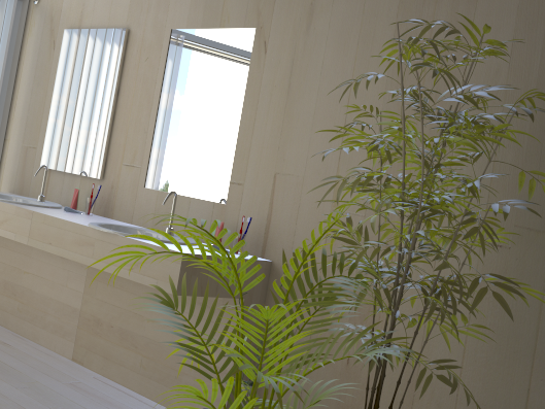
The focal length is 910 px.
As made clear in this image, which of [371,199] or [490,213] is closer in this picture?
[371,199]

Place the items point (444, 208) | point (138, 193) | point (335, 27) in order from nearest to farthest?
point (444, 208)
point (335, 27)
point (138, 193)

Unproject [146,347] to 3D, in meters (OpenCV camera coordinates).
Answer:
(-0.61, 0.70, 4.47)

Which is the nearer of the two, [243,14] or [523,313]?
[523,313]

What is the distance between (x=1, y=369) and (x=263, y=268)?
4.67 feet

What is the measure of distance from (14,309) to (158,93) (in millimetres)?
1606

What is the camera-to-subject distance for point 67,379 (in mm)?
4485

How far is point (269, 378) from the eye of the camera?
224cm

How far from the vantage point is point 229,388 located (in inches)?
92.3

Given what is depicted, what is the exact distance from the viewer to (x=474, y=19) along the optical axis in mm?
3533

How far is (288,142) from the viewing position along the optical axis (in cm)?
414

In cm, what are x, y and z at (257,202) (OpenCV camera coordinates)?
(-7, -1, 424)

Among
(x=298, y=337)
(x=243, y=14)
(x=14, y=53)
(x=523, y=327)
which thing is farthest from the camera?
(x=14, y=53)

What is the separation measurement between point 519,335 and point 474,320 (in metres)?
0.18

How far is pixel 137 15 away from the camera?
5.04m

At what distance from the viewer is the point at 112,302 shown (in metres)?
4.70

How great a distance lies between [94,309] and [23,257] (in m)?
0.81

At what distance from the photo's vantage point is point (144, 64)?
4950mm

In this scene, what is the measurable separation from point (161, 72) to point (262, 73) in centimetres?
77

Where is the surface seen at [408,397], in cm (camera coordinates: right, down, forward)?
(51, 73, 358)

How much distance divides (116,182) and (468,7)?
2.26 metres

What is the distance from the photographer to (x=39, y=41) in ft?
18.9
